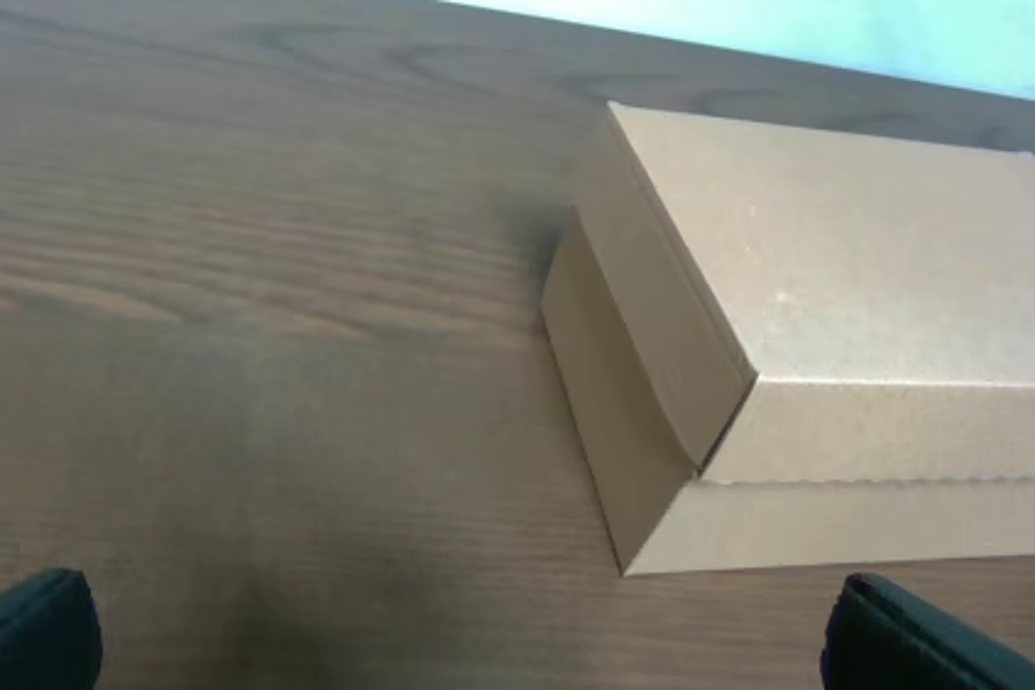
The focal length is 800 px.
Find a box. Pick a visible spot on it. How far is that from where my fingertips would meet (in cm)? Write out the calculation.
Where the fingertips would meet: at (448, 616), depth ≈ 9.5 cm
Box: at (894, 368), depth ≈ 20.5 cm
Ahead = object depth - fingertip depth = 20.5 - 9.5 = 11.0 cm
Right of the fingertips ≈ 11.5 cm
Down from the fingertips ≈ -2.5 cm
Distance = sqrt(ahead^2 + right^2 + down^2) = sqrt(11.0^2 + 11.5^2 + (-2.5)^2) = 16.1 cm
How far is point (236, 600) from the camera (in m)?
0.234
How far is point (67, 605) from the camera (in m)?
0.089
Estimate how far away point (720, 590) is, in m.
0.269
